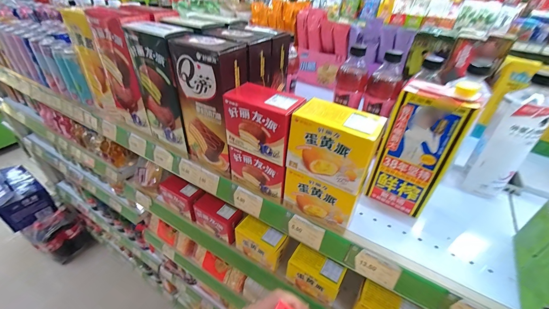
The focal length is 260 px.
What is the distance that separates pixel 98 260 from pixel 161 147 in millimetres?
1481

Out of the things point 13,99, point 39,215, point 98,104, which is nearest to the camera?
point 98,104

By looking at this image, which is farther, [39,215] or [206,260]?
[39,215]

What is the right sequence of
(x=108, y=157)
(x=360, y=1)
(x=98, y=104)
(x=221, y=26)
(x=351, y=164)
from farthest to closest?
(x=360, y=1) → (x=108, y=157) → (x=98, y=104) → (x=221, y=26) → (x=351, y=164)

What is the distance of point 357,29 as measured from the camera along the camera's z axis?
666 mm

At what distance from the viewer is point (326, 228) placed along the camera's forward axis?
15.51 inches

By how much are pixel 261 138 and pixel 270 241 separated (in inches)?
10.95

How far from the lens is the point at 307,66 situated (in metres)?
0.81

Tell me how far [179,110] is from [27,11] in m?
1.04

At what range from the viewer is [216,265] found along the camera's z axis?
0.79m

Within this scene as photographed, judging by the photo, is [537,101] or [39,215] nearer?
[537,101]

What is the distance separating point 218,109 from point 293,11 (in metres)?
0.53

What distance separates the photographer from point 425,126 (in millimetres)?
354

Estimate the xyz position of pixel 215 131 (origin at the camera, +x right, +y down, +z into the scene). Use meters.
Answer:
(-0.099, -0.037, 0.426)

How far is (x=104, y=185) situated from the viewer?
40.18 inches

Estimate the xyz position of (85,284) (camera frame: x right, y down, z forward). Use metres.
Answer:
(-1.099, 0.757, 1.487)

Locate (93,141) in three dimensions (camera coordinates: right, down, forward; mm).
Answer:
(-571, -40, 808)

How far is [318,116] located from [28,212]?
1.85 m

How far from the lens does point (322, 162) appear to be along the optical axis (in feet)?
1.11

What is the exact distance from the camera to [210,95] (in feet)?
1.27

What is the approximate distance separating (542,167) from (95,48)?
96.9cm

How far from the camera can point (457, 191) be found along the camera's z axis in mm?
499

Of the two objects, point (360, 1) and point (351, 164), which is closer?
point (351, 164)
